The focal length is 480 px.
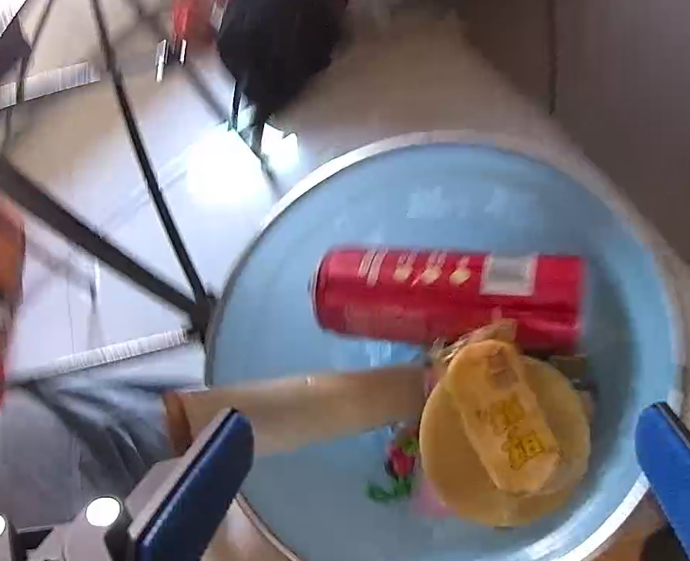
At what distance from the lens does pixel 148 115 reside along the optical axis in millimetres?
1529

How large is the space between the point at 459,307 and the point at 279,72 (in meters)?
1.094

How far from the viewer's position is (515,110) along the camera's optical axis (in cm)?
100.0

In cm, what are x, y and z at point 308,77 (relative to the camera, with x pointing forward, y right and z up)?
(122.7, -11.7, 54.6)

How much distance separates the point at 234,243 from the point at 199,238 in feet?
0.399

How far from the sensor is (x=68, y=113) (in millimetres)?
1847

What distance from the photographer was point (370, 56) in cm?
124.0

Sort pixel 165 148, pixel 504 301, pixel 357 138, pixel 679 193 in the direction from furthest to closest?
pixel 165 148
pixel 357 138
pixel 679 193
pixel 504 301

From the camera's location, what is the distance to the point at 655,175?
26.09 inches

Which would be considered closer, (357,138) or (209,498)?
(209,498)

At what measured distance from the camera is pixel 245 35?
1.086 metres

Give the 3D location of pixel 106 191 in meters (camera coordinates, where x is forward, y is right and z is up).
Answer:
(1.436, -0.801, 0.284)

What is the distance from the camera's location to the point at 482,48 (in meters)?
1.058

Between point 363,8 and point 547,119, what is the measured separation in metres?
0.614

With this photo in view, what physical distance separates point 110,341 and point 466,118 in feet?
3.428

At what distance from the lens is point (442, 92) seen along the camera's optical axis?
1094 millimetres

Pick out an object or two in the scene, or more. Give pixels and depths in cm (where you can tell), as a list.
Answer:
- black bag [284, 23]: 108.1 cm
- red cylindrical can [453, 297]: 24.6 cm
- brown cardboard strip [322, 405]
- light blue trash bin [644, 287]

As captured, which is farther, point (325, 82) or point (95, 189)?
point (95, 189)
